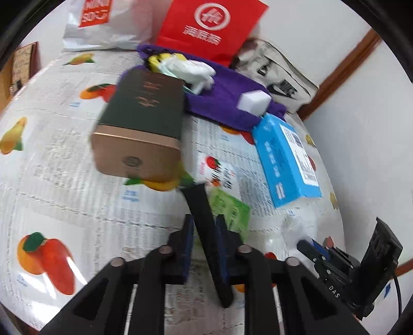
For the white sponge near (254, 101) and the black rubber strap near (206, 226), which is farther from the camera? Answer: The white sponge.
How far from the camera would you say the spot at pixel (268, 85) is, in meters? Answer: About 0.411 m.
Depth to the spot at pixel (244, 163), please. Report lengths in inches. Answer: About 9.7 in.
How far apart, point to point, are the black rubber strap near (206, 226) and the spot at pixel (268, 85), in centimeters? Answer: About 48.4 cm.
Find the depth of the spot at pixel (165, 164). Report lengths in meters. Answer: About 0.140 m.
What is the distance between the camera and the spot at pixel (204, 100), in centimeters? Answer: About 21.6 cm.
